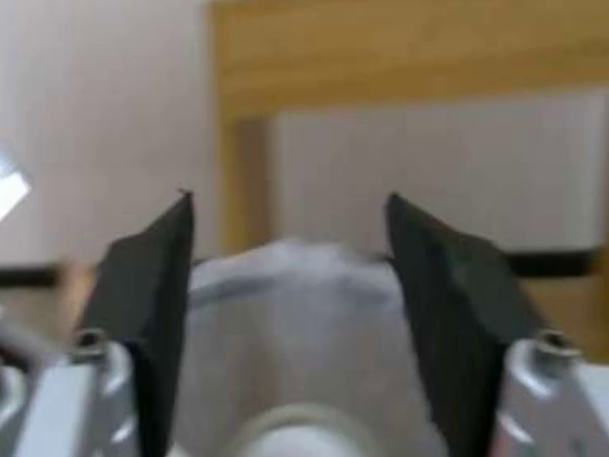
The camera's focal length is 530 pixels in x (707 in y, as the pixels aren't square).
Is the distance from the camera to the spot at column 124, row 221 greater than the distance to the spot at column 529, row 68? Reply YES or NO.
YES

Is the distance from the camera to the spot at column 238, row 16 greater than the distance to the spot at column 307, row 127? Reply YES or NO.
NO

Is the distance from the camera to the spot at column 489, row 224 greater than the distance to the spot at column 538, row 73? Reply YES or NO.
YES

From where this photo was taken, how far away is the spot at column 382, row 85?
20.9 inches

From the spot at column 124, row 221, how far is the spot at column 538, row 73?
38.4 inches

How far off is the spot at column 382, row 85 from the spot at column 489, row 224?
30.7 inches

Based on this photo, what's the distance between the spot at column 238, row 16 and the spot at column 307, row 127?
26.8 inches

